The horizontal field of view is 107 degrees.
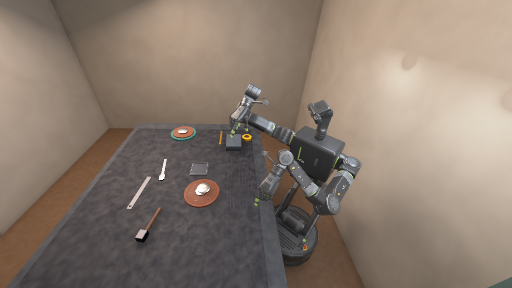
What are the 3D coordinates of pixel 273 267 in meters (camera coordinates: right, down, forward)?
(0.093, 0.656, 1.007)

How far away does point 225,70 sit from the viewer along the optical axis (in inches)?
112.10

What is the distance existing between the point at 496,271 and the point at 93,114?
4199mm

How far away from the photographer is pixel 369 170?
62.35 inches

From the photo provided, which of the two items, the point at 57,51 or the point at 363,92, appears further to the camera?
the point at 57,51

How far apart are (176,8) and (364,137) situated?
8.603ft

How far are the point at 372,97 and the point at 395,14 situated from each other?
57.5 centimetres

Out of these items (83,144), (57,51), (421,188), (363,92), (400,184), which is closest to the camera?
(421,188)

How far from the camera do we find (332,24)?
2.21 meters

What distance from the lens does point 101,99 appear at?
295.4 centimetres

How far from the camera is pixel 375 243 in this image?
1.51 meters

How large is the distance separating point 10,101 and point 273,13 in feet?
9.73

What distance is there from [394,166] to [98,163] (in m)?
3.36

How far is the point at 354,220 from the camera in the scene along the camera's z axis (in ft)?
5.83

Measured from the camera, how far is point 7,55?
1.80 metres

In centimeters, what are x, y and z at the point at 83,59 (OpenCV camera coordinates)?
(-237.0, -116.1, 260.6)

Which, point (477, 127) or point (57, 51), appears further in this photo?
point (57, 51)

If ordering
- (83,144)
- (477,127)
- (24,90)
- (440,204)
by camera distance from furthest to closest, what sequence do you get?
(83,144), (24,90), (440,204), (477,127)

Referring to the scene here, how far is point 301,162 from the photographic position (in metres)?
1.24

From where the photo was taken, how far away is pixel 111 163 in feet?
4.97

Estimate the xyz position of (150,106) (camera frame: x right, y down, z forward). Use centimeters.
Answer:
(-171.7, -61.0, 308.7)

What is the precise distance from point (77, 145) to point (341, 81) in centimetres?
347.7
